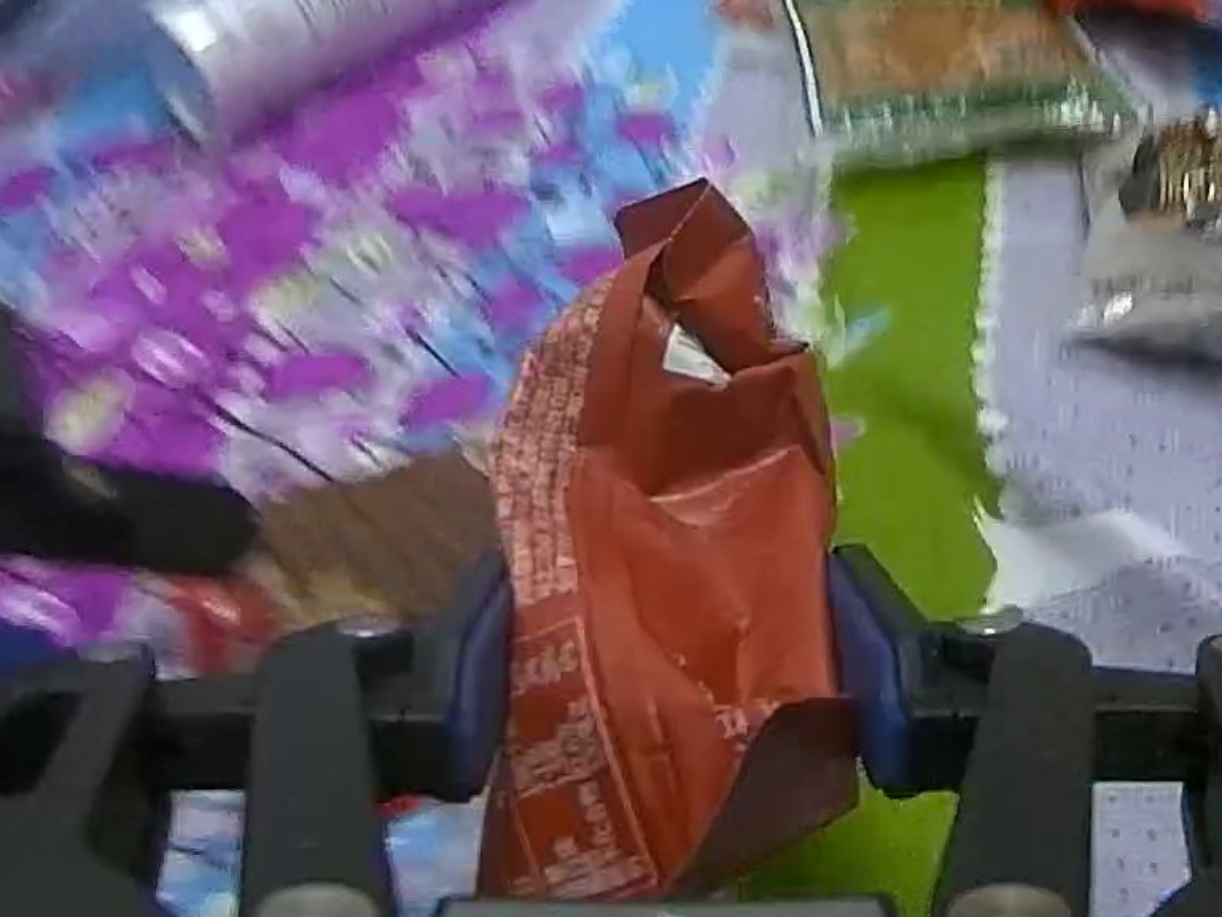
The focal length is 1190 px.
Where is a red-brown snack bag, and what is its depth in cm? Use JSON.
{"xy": [678, 728], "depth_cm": 11.3}
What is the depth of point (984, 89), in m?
0.321
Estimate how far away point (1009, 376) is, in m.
0.249
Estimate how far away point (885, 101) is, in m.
0.321
